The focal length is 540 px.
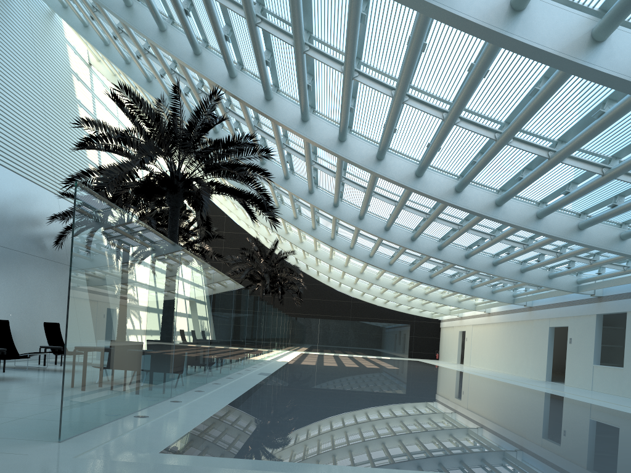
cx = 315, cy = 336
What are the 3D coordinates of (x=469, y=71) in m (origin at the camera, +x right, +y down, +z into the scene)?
(2.22, -3.82, 7.74)

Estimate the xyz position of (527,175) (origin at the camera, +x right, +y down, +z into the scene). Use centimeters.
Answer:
(402, -305, 1017)

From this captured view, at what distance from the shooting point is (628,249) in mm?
12029

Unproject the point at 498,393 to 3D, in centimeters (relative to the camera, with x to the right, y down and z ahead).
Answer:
(523, 163, 1537)

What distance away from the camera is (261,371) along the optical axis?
17.9 metres

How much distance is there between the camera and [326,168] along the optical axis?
15.3 metres

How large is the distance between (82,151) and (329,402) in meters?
17.5

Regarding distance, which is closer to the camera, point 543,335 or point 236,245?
point 543,335

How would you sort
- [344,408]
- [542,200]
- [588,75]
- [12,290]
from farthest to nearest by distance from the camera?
1. [12,290]
2. [542,200]
3. [344,408]
4. [588,75]

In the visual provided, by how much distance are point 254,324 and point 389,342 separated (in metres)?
23.3

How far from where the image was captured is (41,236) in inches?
692

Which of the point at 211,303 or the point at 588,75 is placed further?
the point at 211,303

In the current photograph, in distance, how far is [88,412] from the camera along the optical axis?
19.8ft

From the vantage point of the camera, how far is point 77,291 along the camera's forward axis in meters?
5.57

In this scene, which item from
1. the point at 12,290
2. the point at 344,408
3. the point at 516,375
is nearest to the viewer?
the point at 344,408

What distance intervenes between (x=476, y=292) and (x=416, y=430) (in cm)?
1761

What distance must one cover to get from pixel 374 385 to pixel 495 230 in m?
5.61

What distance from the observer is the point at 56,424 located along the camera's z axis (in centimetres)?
633

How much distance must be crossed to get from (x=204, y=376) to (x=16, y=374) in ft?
13.1

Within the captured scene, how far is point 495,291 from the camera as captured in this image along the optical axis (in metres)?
23.7

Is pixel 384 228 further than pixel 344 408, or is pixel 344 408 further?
pixel 384 228

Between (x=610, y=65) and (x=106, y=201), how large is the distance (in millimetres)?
5833

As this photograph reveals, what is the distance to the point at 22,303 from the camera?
51.9ft
